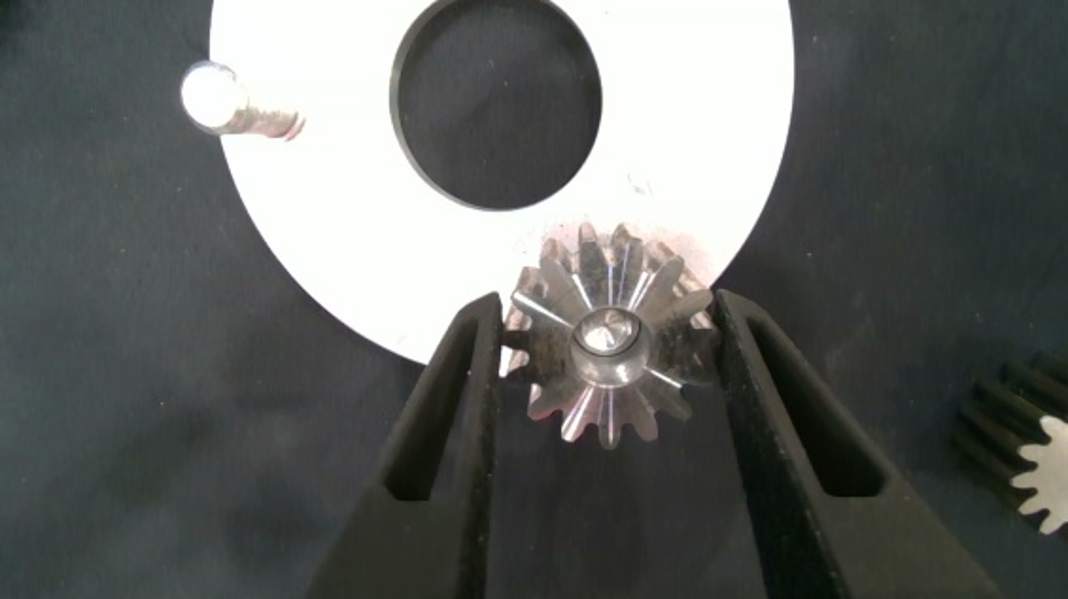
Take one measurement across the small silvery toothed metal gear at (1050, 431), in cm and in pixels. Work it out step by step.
Actual size ≈ 4.5 cm
Edge pixels: (1050, 356), (1050, 533)
Apparent size = 533 − 356 = 177 px
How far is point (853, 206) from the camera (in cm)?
15.2
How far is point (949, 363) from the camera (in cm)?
16.3
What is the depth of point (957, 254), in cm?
15.4
